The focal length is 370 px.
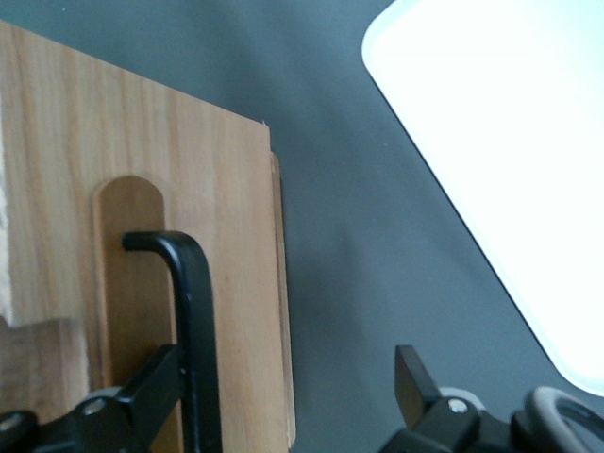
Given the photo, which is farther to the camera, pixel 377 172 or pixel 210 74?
pixel 210 74

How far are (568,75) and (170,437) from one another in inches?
14.35

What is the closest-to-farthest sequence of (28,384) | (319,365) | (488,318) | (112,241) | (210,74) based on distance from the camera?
(28,384) → (112,241) → (488,318) → (319,365) → (210,74)

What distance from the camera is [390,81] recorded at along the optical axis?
13.86 inches

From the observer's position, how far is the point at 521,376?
0.32 m

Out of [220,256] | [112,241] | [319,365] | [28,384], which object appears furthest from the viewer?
[319,365]

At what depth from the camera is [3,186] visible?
0.416 feet

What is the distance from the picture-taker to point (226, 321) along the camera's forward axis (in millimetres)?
220

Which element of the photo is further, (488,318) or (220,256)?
(488,318)

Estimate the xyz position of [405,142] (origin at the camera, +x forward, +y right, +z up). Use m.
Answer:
(0.351, 0.096, 0.082)

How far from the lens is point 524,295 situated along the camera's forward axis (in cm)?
31.0

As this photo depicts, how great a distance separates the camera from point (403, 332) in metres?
0.36

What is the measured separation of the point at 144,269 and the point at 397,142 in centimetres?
26.8

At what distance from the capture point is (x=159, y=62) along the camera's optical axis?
49.3 cm

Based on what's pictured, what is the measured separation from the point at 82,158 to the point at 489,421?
0.17 metres

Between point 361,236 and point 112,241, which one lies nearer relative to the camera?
point 112,241

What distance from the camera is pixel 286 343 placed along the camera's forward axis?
1.330 feet

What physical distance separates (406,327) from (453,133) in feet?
0.63

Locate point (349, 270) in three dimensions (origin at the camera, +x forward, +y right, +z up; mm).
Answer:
(385, 46, -46)

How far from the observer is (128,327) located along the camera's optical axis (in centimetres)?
15.5

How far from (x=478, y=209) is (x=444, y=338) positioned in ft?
0.41

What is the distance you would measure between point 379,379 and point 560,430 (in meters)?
0.31

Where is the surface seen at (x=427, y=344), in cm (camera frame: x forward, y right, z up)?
(35.2, 11.8, -11.5)
